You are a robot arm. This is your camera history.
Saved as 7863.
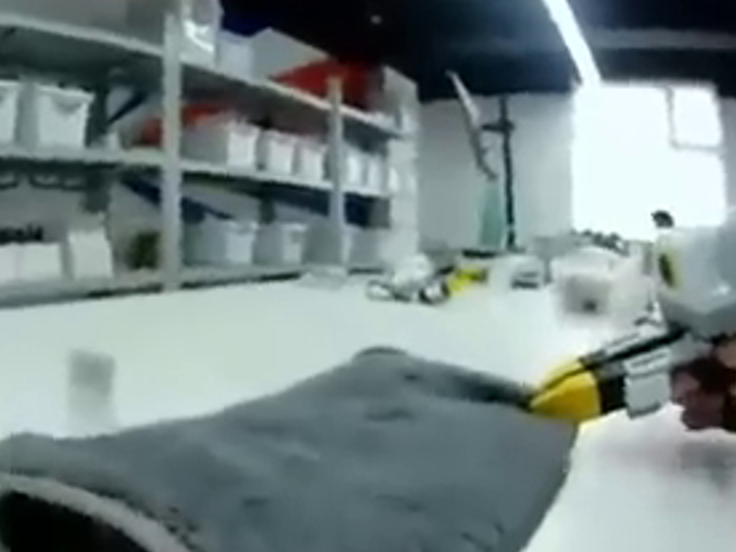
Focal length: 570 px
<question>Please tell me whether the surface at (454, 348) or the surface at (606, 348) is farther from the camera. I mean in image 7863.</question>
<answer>The surface at (454, 348)</answer>
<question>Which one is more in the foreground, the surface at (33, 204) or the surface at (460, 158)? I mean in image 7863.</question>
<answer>The surface at (33, 204)</answer>
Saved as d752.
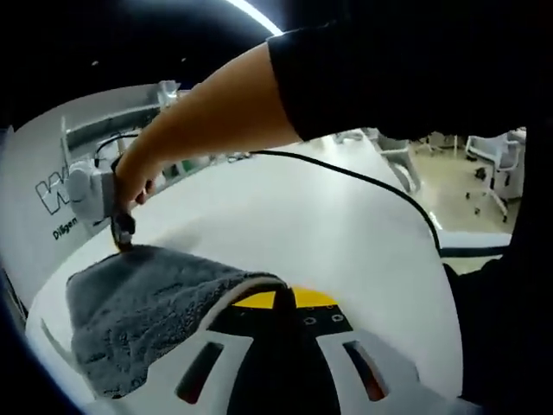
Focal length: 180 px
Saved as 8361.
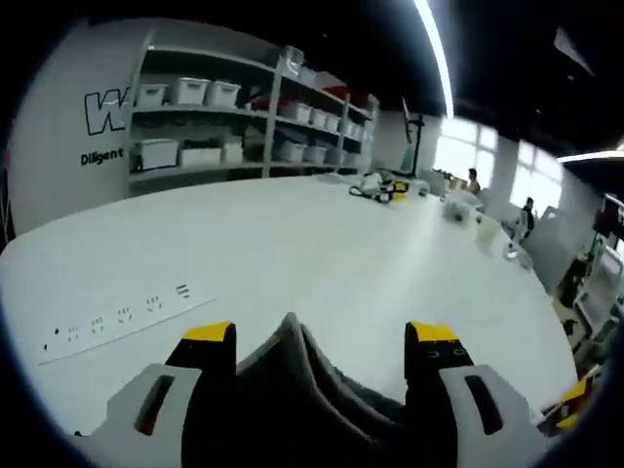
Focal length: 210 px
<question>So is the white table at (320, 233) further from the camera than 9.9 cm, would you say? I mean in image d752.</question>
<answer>Yep</answer>
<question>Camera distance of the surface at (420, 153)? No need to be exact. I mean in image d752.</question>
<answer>262 cm</answer>
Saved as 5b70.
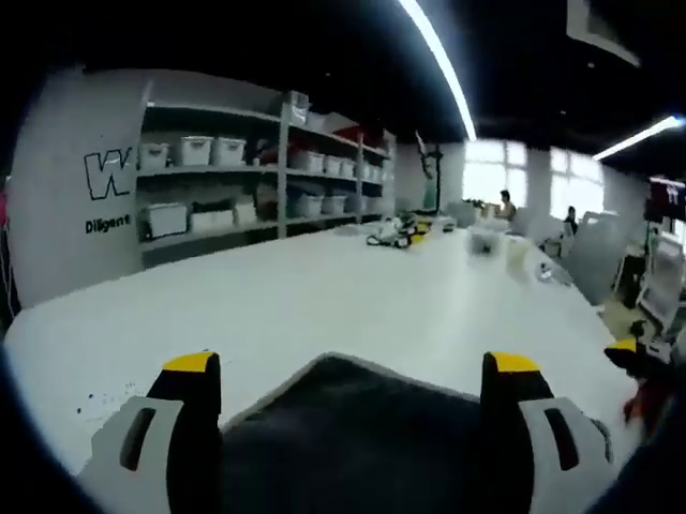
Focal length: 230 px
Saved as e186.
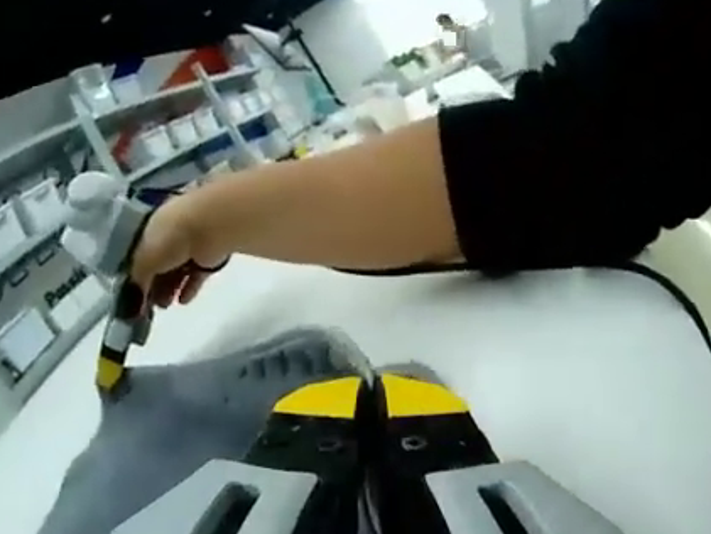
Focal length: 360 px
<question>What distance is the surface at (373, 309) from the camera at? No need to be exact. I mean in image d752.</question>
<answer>9 cm</answer>
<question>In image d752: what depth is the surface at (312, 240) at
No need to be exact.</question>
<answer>18 cm</answer>
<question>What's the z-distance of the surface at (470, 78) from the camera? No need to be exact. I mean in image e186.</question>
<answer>104 cm</answer>
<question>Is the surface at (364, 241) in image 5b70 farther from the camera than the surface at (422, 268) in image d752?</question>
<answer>Yep</answer>
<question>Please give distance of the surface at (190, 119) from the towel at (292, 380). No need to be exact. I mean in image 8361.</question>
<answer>256 cm</answer>
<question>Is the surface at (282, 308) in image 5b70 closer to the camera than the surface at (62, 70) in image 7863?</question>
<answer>Yep</answer>
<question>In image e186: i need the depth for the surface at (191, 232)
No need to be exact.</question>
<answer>25 cm</answer>
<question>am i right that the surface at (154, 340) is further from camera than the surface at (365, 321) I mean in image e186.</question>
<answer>Yep</answer>
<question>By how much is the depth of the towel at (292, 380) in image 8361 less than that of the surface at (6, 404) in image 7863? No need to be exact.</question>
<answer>24 cm</answer>
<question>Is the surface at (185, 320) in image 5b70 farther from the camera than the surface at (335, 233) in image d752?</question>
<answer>Yep</answer>
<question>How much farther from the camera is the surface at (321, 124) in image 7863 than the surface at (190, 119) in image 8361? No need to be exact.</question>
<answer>251 cm</answer>
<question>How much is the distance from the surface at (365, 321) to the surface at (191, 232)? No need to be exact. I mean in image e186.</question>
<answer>15 cm</answer>
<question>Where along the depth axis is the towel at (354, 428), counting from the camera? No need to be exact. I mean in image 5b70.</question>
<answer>14 cm</answer>
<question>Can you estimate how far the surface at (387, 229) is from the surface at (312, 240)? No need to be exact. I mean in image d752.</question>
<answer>8 cm</answer>
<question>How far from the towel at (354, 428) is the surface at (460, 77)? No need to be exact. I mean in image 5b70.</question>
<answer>409 cm</answer>
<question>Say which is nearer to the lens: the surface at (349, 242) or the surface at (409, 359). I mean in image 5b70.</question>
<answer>The surface at (409, 359)</answer>
